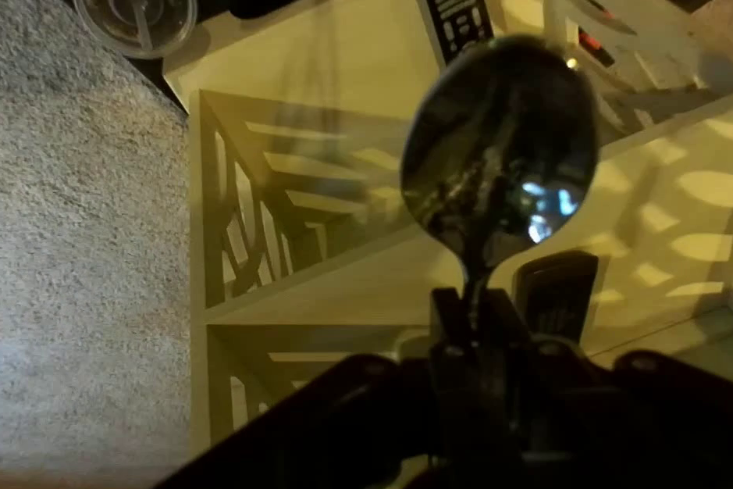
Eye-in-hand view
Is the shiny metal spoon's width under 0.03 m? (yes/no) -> no
